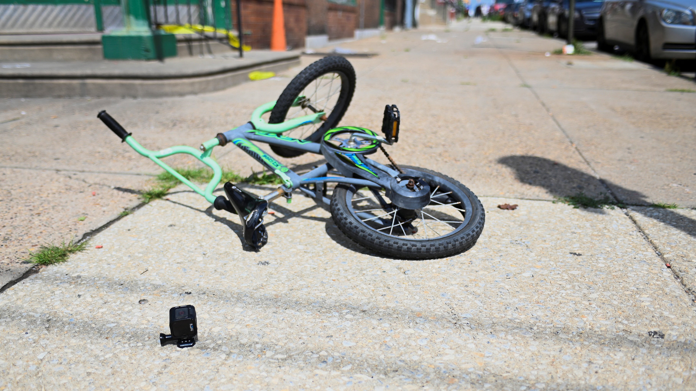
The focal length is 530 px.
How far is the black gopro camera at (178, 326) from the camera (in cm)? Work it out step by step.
Edge pixels: (181, 305), (181, 348)
Actual span ≈ 15.8 cm
Apparent span = 348 - 305 = 43 px
Depth = focal length · actual span / apparent span = 530 · 15.8 / 43 = 194.7 cm
